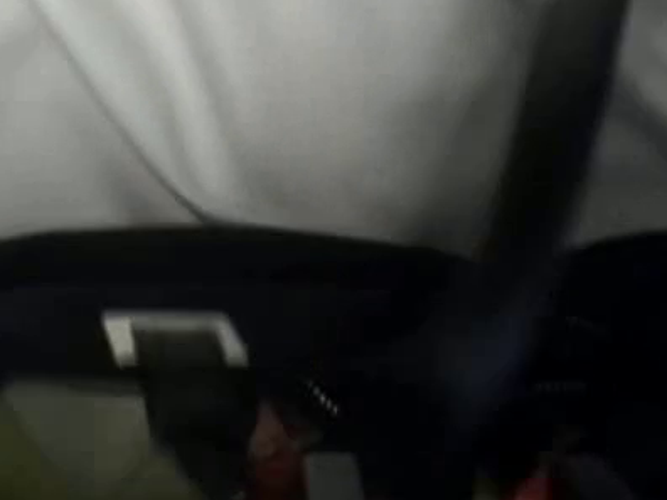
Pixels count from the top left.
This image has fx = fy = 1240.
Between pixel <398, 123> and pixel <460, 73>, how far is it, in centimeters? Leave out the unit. 1.9
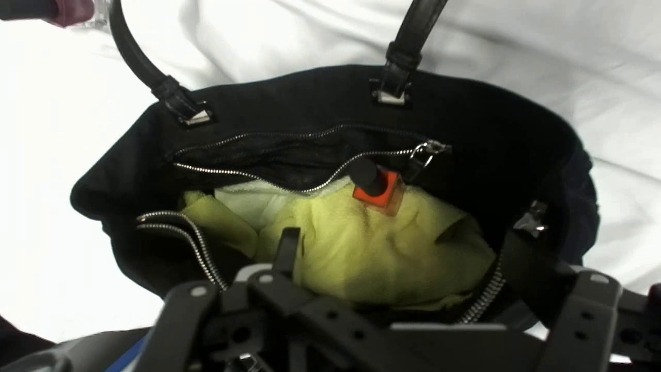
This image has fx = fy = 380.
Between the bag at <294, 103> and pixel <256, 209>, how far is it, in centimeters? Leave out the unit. 11.5
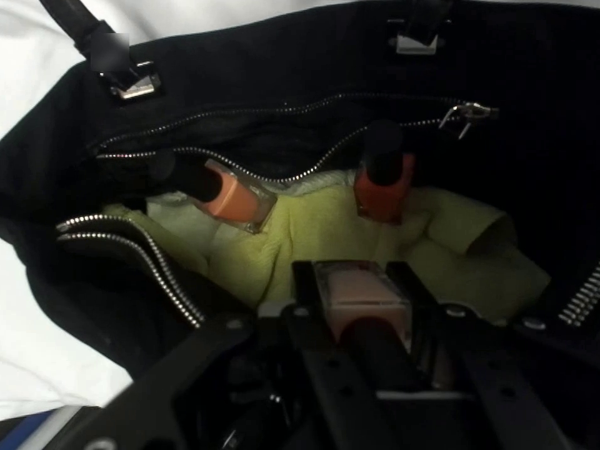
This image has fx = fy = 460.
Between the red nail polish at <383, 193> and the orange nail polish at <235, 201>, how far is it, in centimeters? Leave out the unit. 7.8
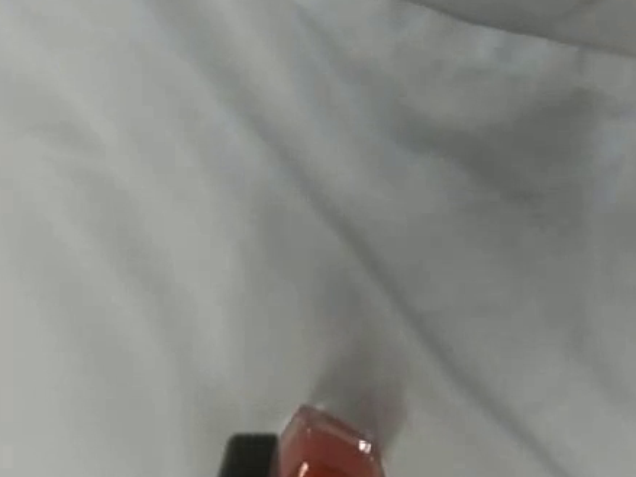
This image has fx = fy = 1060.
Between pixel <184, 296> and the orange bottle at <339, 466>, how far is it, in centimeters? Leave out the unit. 6.9
